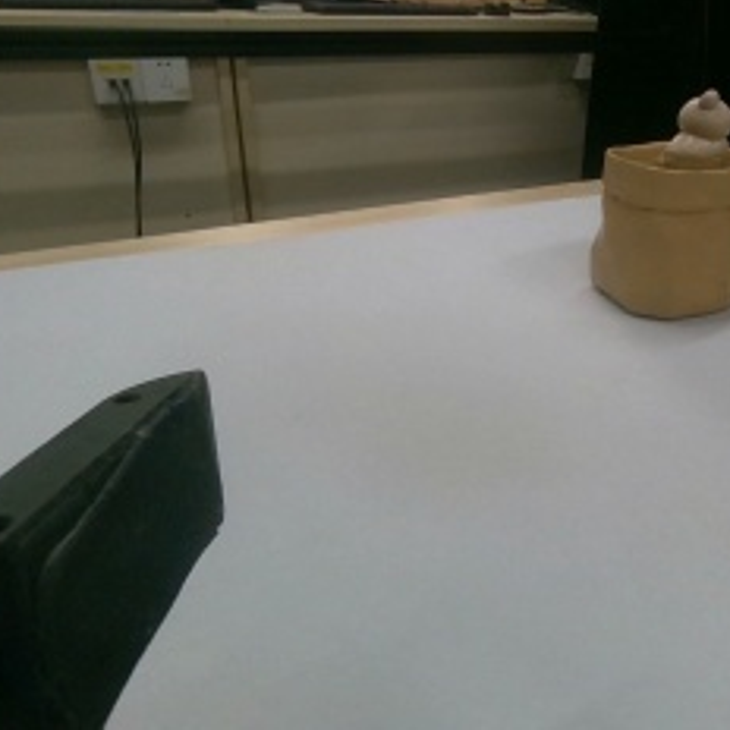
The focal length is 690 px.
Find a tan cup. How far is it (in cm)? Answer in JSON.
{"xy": [671, 256], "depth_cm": 33.7}
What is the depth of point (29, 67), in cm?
119.9
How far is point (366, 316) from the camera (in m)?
0.35
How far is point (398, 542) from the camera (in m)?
0.21
